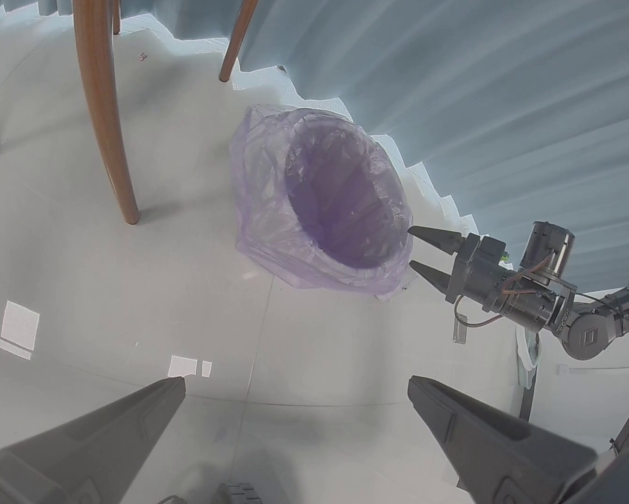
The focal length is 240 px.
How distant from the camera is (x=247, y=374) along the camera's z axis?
45.9 centimetres

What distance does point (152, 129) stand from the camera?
1.344ft

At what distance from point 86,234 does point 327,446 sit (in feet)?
2.350

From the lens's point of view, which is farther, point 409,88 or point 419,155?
point 419,155

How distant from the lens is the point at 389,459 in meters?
0.591

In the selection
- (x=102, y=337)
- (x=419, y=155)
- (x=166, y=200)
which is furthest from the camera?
(x=419, y=155)

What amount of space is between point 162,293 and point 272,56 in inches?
24.64

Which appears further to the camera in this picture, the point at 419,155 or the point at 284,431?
the point at 419,155

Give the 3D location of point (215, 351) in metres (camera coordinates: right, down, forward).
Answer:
(-0.195, 0.198, 0.433)

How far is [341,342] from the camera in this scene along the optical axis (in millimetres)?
591

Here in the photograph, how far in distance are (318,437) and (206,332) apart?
1.258ft

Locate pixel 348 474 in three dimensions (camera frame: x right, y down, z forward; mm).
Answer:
(108, 612, 512)

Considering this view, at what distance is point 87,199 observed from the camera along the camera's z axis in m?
0.331

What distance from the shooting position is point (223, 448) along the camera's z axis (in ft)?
1.274

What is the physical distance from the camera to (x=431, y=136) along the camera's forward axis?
70.2 centimetres

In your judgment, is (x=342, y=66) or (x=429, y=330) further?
(x=429, y=330)

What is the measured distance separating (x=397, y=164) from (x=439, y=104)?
1.112 feet

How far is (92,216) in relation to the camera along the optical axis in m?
0.333

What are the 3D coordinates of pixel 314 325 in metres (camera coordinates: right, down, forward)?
(0.002, 0.176, 0.564)

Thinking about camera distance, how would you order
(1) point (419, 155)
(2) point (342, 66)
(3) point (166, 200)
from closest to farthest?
(3) point (166, 200)
(2) point (342, 66)
(1) point (419, 155)

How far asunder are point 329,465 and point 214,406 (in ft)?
1.166

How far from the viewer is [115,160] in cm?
20.6

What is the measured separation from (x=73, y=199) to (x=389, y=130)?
0.852 metres
